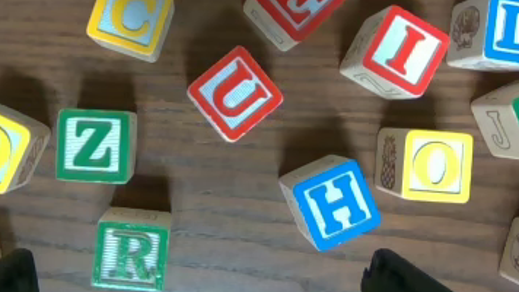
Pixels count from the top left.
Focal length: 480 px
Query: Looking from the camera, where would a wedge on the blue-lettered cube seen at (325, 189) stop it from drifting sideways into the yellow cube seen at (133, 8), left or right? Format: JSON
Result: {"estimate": "left"}
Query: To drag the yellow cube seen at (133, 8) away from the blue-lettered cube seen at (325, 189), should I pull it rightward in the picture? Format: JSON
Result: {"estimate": "no"}
